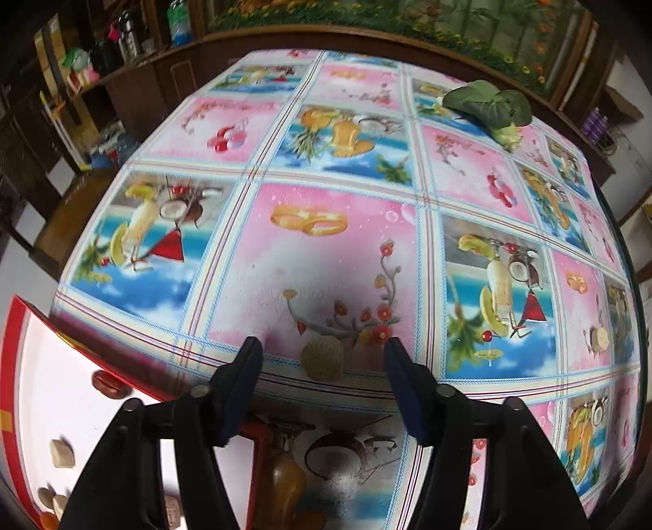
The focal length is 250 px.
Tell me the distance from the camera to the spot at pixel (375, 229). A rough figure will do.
17 cm.
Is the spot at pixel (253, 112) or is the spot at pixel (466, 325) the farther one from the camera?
The spot at pixel (253, 112).
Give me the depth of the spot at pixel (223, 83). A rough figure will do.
27 cm.
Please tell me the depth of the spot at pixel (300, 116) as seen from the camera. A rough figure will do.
24 cm.
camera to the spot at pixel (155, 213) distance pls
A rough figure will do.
17 cm.
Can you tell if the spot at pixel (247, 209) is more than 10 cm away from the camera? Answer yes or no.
Yes.
